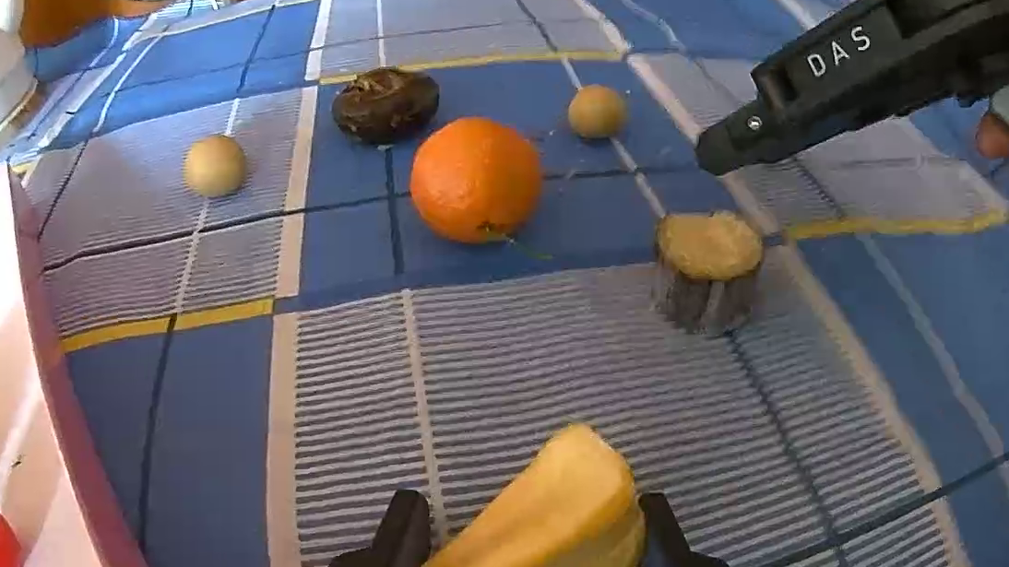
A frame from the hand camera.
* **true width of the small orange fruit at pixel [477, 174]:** 4.1 cm
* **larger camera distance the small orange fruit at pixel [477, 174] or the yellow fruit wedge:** The small orange fruit
